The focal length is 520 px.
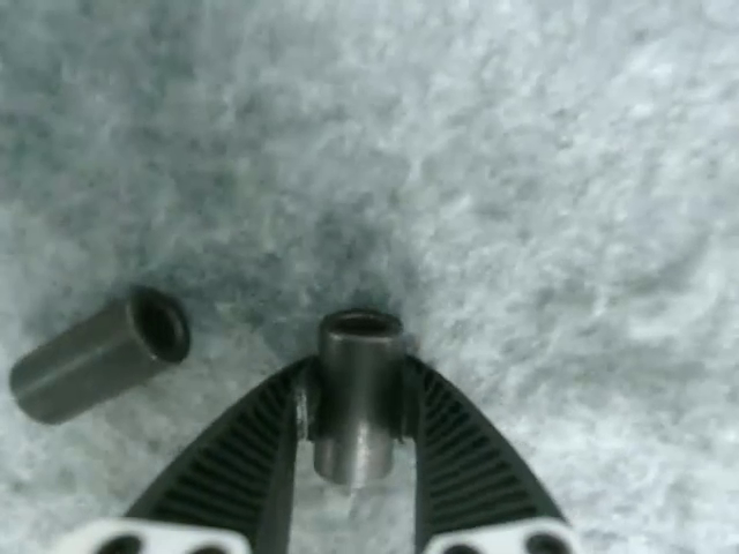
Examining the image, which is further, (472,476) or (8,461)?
(8,461)

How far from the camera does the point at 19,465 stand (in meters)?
0.133

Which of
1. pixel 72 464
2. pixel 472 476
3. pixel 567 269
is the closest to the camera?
pixel 472 476

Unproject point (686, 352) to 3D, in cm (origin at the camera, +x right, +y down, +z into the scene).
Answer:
(6.7, 1.6, 11.5)

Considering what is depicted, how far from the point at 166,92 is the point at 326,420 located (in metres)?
0.074

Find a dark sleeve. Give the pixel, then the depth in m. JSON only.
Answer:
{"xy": [359, 398], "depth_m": 0.107}

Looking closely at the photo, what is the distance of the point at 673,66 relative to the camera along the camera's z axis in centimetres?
9.7

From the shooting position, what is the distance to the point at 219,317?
4.62 inches

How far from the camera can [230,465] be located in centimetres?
8.9

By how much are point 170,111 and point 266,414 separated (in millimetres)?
63

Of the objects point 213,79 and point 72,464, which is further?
point 72,464

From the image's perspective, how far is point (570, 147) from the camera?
0.337 feet

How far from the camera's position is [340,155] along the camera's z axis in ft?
0.344

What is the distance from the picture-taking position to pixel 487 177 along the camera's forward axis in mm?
105

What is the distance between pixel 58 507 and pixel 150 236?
82 millimetres

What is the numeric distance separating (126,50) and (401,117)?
0.054m

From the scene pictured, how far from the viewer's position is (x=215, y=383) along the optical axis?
0.123 m

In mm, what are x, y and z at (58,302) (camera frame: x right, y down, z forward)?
(-73, 6, 118)
